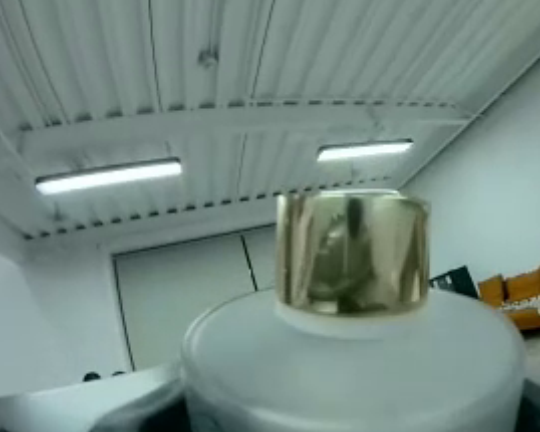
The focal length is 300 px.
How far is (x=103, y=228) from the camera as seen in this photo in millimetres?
4067

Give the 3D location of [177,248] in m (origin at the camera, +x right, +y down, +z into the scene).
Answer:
(-1.300, 0.446, 4.344)

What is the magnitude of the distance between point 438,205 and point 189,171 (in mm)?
3691

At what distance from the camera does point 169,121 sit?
8.127ft

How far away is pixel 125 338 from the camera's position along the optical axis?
3.772 m

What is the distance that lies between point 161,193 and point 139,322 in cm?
168.2

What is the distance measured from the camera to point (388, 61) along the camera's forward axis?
240.1 cm

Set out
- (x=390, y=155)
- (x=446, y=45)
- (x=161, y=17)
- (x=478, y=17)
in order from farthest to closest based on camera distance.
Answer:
(x=390, y=155) → (x=446, y=45) → (x=478, y=17) → (x=161, y=17)

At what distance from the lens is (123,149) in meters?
2.819

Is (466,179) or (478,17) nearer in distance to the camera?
(478,17)

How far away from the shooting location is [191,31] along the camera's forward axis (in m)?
1.858

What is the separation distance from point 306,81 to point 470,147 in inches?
104.98

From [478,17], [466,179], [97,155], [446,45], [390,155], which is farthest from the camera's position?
[390,155]

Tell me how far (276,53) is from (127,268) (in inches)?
133.33

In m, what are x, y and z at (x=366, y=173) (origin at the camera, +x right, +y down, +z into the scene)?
(1.544, -0.692, 4.701)

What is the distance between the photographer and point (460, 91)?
9.763 feet

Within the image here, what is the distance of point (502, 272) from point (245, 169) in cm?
368.5

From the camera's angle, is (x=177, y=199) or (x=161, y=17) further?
(x=177, y=199)

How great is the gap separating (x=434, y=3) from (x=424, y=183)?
3.258 m

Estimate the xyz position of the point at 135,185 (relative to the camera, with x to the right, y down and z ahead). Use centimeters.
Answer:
(-152.0, -32.6, 343.9)

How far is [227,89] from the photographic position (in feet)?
7.915

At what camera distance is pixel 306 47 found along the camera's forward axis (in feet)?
7.027

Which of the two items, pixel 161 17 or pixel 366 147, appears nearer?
pixel 161 17
